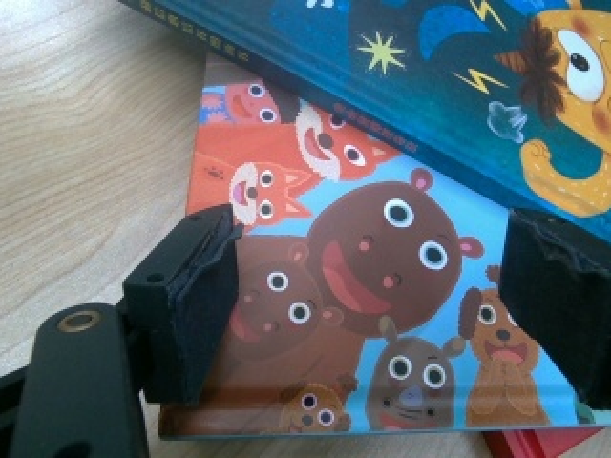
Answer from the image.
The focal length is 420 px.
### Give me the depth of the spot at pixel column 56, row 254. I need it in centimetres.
About 12.2 centimetres.

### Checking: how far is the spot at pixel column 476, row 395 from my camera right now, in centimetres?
About 10.6 centimetres.

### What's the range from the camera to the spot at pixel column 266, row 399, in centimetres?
About 9.7 centimetres.

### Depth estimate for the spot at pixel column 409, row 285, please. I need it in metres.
About 0.114 metres.

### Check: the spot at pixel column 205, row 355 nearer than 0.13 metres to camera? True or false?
True.

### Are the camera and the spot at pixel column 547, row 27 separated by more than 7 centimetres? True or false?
True.

